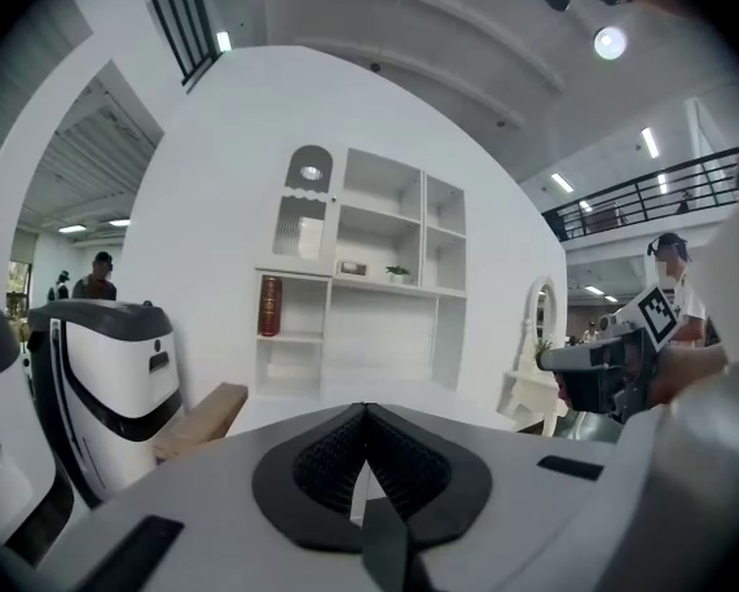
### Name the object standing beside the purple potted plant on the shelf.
The potted plant on the shelf is green with a white pot, not purple, and a small box-like object sits to its left.

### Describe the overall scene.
A wide fisheye view shows a bright indoor space with a tall white shelving unit against a white wall, holding a few decorative items. White and black machines stand at the left, while a person in a cap and a gripper-like device with a square marker are at the right. A railed upper level and ceiling lights are visible above, and dark gripper fingers are at the bottom.

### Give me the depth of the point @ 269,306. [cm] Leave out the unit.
67.7

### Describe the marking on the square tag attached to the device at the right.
A black-and-white blocky pattern

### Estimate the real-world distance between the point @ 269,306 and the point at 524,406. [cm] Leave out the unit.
180.2

